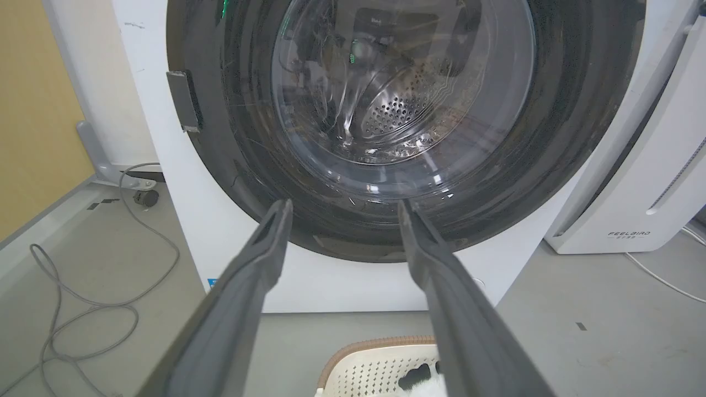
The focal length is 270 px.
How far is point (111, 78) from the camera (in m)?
0.770
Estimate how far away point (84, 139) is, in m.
0.789
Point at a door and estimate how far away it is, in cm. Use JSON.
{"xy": [573, 110], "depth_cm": 29.8}
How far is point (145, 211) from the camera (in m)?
0.844
